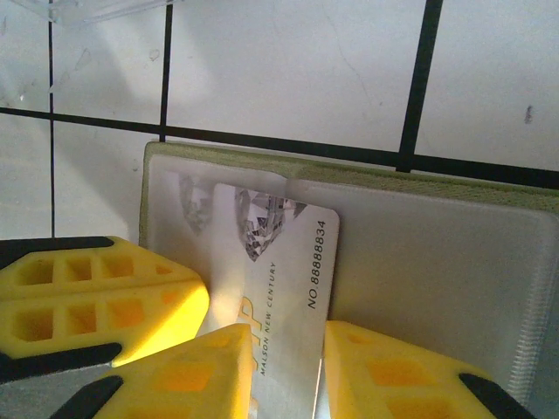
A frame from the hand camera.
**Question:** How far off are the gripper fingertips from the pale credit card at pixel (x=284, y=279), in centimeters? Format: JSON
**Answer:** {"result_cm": 1.8}

